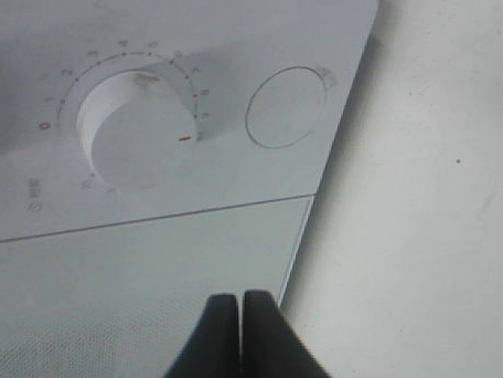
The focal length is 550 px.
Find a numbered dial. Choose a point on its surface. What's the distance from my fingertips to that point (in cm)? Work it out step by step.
Where the fingertips would meet: pixel (228, 333), depth: about 12.0 cm
Numbered dial: pixel (137, 132), depth: about 17.3 cm
Forward = object depth - fingertip depth = 17.3 - 12.0 = 5.3 cm
Right of the fingertips: about -2.9 cm
Down from the fingertips: about -4.9 cm
Total distance = sqrt(forward^2 + right^2 + down^2) = sqrt(5.3^2 + (-2.9)^2 + (-4.9)^2) = 7.8 cm
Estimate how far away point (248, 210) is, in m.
0.238
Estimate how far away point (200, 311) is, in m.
0.268
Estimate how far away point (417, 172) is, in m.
0.212
